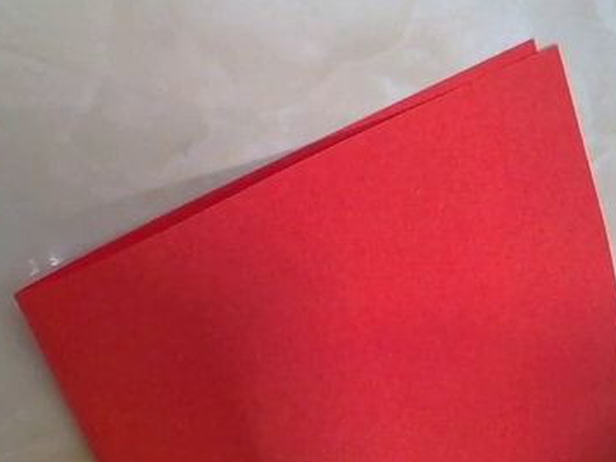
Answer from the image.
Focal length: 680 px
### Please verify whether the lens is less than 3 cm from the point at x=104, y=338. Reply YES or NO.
NO.

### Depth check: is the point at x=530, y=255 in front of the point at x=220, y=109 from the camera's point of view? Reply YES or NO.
NO.

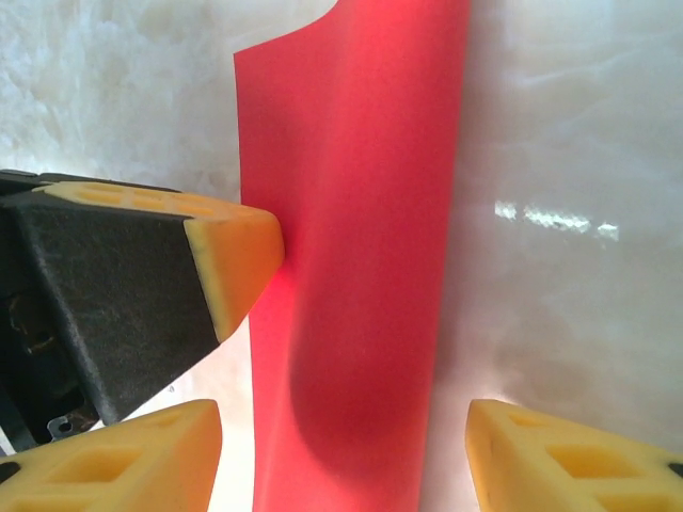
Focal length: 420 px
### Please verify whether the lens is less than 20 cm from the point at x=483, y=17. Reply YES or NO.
YES.

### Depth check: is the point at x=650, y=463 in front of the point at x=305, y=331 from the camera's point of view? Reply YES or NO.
YES.

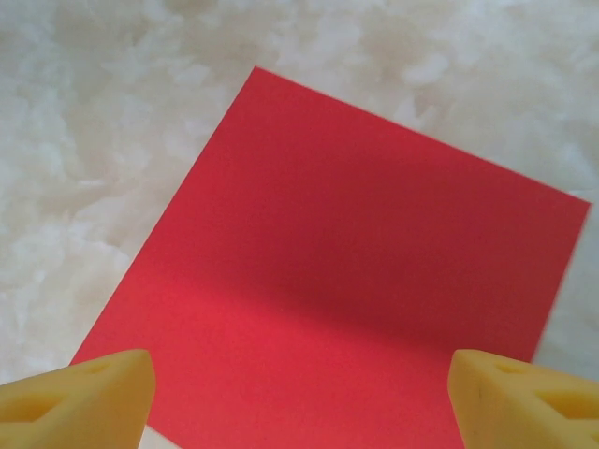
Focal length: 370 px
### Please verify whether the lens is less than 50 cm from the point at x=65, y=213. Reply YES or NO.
YES.

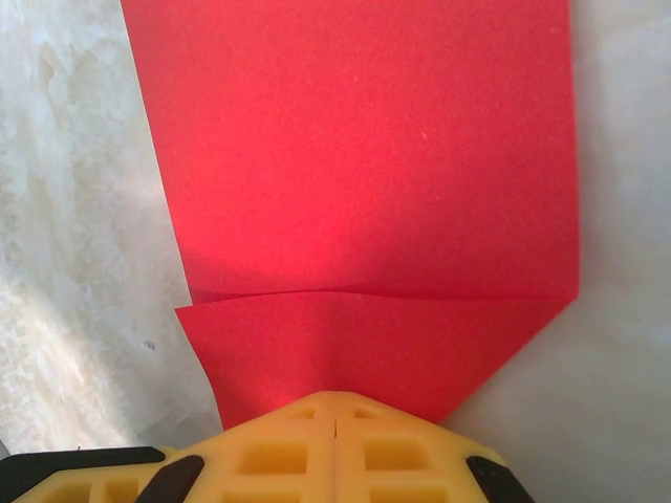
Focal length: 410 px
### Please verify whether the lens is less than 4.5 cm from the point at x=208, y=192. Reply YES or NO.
NO.

